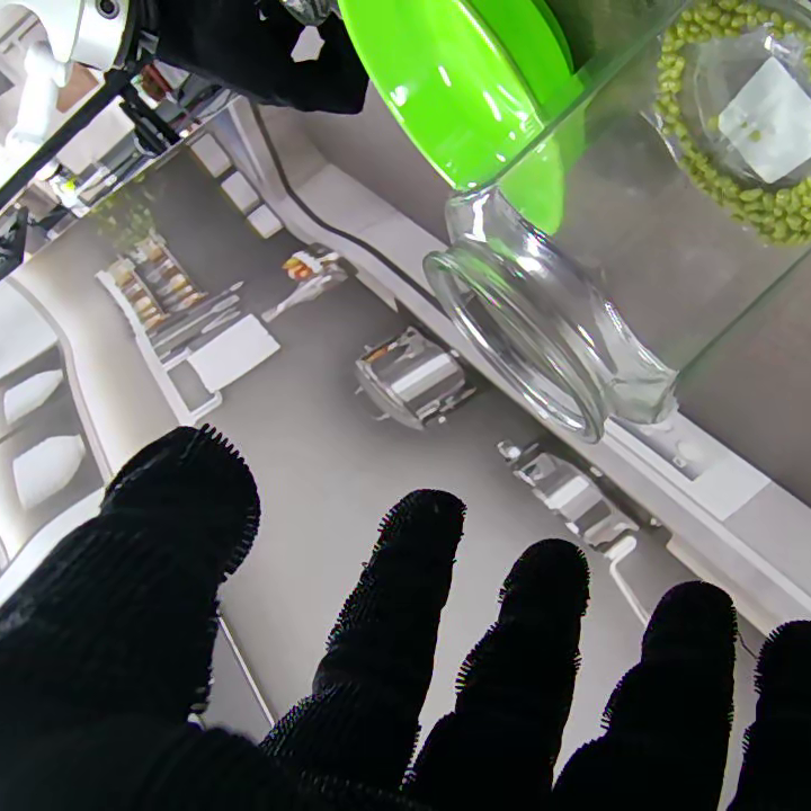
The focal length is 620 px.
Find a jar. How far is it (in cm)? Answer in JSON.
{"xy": [715, 156], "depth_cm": 26.3}
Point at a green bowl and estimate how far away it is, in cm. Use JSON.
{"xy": [499, 74], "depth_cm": 29.1}
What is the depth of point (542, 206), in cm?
20.6
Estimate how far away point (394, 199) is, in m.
0.814
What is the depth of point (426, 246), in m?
0.783
